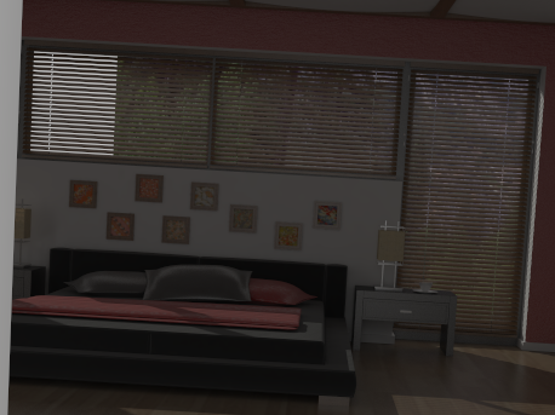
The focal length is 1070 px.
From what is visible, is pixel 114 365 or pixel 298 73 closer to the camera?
pixel 114 365

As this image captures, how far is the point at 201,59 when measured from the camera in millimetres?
8179

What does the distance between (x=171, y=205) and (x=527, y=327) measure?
2796 millimetres

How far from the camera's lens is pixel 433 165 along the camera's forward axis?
8143 mm

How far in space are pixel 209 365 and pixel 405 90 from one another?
3.44 m

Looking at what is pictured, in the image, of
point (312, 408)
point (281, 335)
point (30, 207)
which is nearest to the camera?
point (312, 408)

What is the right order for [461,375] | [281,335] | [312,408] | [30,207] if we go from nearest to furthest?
[312,408], [281,335], [461,375], [30,207]

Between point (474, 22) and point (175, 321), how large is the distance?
345 centimetres

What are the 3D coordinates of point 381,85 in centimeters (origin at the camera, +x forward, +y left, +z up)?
(819, -78, 92)

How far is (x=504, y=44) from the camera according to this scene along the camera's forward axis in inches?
312

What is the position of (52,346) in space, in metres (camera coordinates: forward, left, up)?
(5.66, 1.19, -0.74)

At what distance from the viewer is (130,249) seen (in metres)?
7.95

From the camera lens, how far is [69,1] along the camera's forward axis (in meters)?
8.04

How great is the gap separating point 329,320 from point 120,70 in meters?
2.50

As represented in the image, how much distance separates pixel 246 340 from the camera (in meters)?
5.62

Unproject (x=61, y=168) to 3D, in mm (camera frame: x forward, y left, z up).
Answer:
(7963, 1588, 280)

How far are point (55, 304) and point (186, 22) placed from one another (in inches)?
108

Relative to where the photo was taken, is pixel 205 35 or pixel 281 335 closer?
pixel 281 335

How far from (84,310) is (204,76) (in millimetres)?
2736

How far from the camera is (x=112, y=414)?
196 inches

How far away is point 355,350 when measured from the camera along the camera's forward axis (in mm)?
7452

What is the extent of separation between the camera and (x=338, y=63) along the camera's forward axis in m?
8.17

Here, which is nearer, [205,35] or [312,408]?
[312,408]
